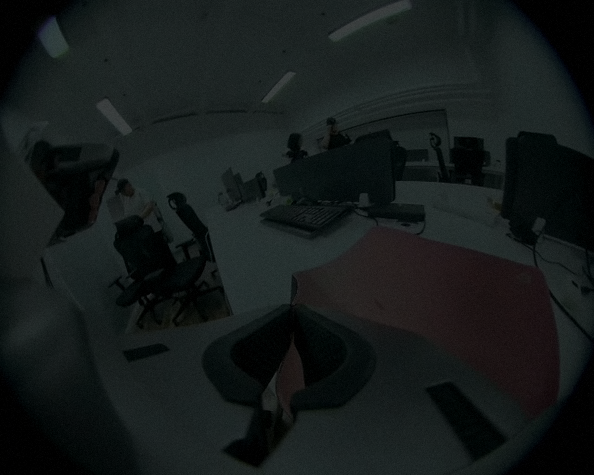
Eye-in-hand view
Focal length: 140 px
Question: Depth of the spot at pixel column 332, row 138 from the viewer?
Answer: 6.8 ft

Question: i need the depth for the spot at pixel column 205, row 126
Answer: 9.1 ft

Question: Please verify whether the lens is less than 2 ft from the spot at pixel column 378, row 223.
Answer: Yes

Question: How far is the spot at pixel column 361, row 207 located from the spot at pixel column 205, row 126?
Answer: 14.6 ft

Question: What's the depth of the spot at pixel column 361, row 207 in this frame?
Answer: 1.6 ft

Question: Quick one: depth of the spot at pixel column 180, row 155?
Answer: 8.5 ft

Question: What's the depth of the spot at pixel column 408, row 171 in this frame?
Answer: 7.8 ft

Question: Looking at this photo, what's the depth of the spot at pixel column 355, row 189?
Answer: 1.8 ft

